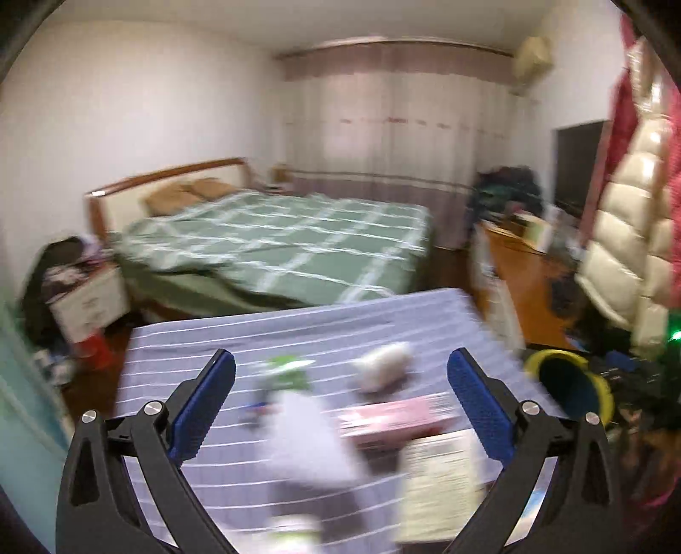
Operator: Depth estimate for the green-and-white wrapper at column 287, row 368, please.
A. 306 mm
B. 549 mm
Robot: A
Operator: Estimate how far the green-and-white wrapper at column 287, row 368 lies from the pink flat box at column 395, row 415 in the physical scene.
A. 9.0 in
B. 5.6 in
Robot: B
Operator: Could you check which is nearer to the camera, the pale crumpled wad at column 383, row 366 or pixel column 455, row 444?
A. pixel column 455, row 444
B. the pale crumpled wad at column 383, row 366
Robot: A
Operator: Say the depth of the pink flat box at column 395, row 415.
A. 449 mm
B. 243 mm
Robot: B
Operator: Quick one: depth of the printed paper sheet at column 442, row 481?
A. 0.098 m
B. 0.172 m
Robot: B
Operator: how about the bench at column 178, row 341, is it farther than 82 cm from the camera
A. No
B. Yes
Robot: A
